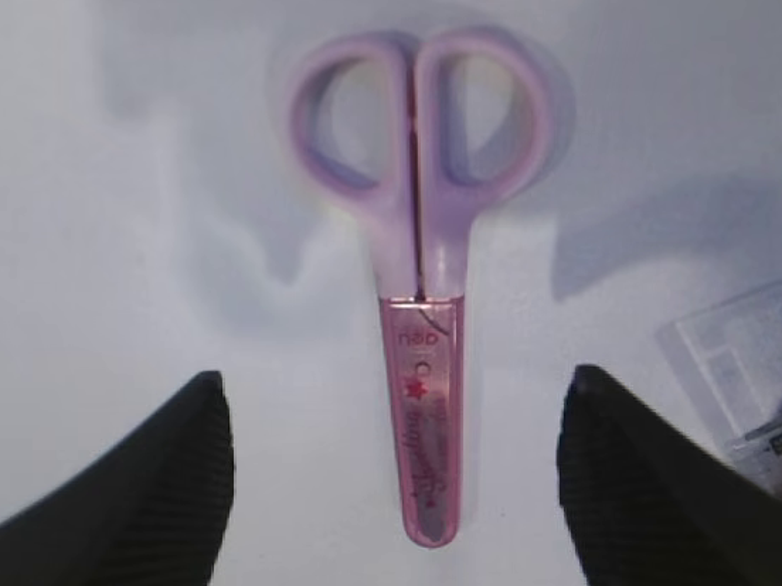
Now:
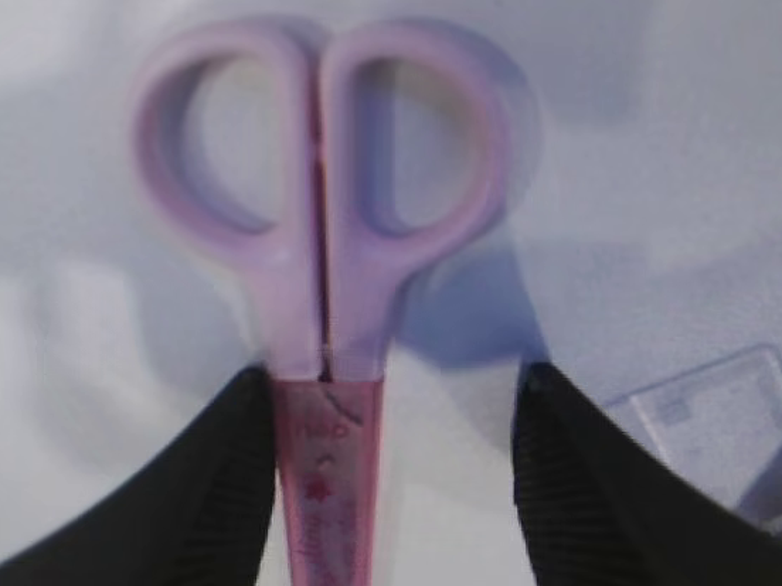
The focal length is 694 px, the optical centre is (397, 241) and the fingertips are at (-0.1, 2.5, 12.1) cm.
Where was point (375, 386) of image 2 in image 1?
[458, 301]
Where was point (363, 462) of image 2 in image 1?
[451, 365]
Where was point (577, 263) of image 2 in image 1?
[615, 215]
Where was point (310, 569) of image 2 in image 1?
[413, 459]
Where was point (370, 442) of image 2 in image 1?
[456, 347]
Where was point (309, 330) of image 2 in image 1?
[406, 258]
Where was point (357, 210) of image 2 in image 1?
[441, 167]
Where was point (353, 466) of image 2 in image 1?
[443, 369]
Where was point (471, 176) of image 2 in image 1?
[526, 141]
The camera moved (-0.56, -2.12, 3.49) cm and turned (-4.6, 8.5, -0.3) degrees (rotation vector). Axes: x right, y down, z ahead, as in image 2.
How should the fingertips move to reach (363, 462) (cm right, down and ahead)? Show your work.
Same point in image 1: (451, 365)
Lens distortion: small
Corrected for the turn = (451, 365) rotated by (4.6, -8.5, 0.3) degrees = (347, 308)
Parallax in y = 308 − 462 = -154 px
Pixels from centre = 308 − 241 = 67 px
Depth = (focal length × move down − pixels from centre × move ahead) / parallax = (694 × (-2.12) − 67 × 3.49) / (-154) = (-1471.28 − 233.83) / (-154) = -1705.11 / (-154) = 11.1 cm
Right of the camera = (x − centre x) × depth / focal length = (363 − 397) × 11.1 / 694 = -0.5 cm
Down from the camera = (y − centre y) × depth / focal length = (462 − 241) × 11.1 / 694 = 3.5 cm
From the fingertips = (right, down, depth) − fingertips = (-0.5, 3.5, 11.1) − (-0.1, 2.5, 12.1) = (-0.4, 1.0, -1.0) cm
Is that point where the fingertips would close? yes
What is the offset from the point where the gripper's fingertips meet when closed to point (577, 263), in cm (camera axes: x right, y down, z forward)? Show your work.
Same point in image 1: (615, 215)
Lens distortion: small
Corrected for the turn = (615, 215) rotated by (4.6, -8.5, 0.3) degrees = (507, 162)
Parallax in y = 162 − 263 = -101 px
Pixels from centre = 162 − 241 = -79 px
Depth = (focal length × move down − pixels from centre × move ahead) / parallax = (694 × (-2.12) − (-79) × 3.49) / (-101) = (-1471.28 − (-275.71)) / (-101) = -1195.57 / (-101) = 11.8 cm
Right of the camera = (x − centre x) × depth / focal length = (577 − 397) × 11.8 / 694 = 3.1 cm
Down from the camera = (y − centre y) × depth / focal length = (263 − 241) × 11.8 / 694 = 0.4 cm
From the fingertips = (right, down, depth) − fingertips = (3.1, 0.4, 11.8) − (-0.1, 2.5, 12.1) = (3.2, -2.1, -0.3) cm
Is that point where the fingertips would close? no
